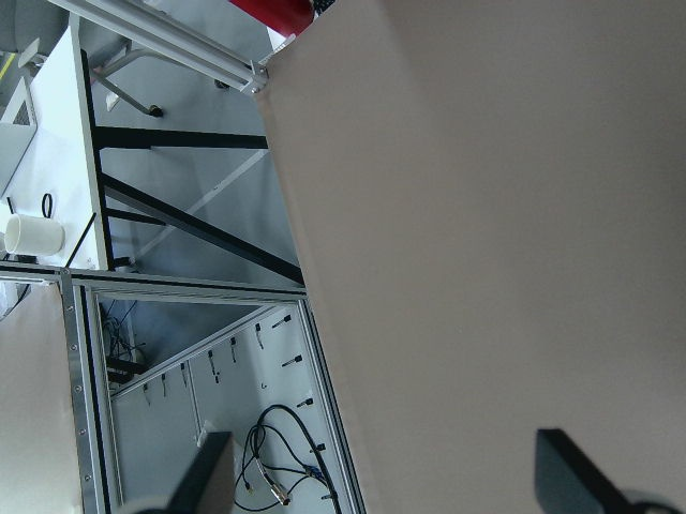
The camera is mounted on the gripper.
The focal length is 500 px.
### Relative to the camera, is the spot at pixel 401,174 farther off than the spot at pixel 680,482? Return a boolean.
True

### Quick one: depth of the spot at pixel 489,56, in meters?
Maybe 0.50 m.

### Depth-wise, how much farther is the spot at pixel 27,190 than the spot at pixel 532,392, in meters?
My estimate is 0.93 m.

